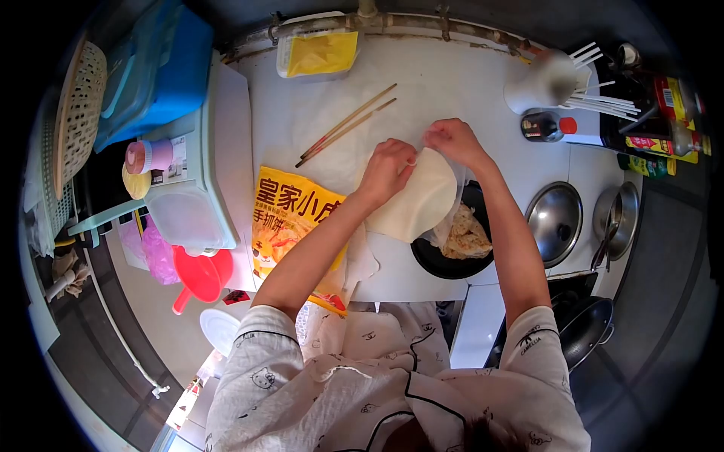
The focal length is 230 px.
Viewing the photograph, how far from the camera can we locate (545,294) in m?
0.23

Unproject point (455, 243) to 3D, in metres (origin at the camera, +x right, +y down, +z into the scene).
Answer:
(0.172, 0.036, 0.461)

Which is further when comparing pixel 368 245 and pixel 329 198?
pixel 368 245

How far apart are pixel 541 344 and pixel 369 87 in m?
0.49

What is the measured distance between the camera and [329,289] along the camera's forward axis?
18.41 inches

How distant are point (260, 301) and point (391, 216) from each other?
28.9 cm

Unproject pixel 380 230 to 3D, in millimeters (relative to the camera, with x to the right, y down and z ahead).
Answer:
(16, 11, 469)

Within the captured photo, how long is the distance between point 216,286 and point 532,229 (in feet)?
2.60

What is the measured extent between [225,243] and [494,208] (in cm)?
43.5

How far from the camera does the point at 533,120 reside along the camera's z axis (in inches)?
13.12

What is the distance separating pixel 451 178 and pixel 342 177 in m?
0.21

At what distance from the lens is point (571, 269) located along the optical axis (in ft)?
1.64

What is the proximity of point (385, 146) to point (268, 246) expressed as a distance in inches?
11.40

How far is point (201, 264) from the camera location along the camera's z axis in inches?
19.13

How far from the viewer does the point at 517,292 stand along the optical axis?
0.25 metres

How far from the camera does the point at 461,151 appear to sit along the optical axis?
310mm

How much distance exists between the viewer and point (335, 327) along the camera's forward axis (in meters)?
0.43

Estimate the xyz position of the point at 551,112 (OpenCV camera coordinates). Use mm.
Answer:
(348, -221, 306)

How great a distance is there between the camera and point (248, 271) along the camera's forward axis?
531 mm
